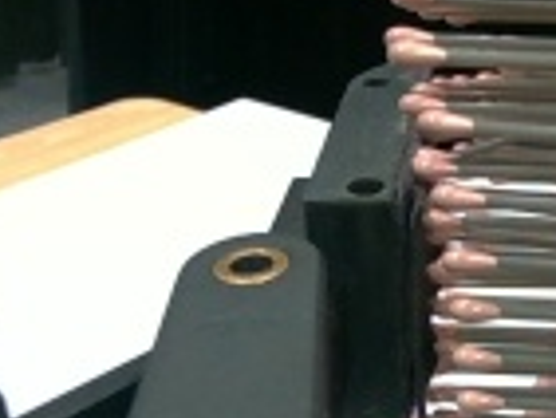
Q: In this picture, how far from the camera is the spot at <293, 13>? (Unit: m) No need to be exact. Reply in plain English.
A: Approximately 1.4 m.
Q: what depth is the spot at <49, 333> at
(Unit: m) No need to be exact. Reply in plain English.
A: The spot at <49, 333> sits about 0.4 m away.
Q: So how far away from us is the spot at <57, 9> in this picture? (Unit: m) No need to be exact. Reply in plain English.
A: Depth: 2.7 m.
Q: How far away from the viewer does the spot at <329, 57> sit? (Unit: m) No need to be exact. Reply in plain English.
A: It's roughly 1.4 m from the lens.
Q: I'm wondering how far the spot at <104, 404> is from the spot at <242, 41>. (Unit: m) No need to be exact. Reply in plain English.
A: Somewhere around 1.5 m.
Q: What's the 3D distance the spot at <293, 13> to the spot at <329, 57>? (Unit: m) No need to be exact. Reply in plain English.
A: Somewhere around 0.1 m.
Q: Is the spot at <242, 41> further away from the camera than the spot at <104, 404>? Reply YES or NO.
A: YES.
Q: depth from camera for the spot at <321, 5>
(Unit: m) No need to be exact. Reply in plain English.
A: 1.4 m.
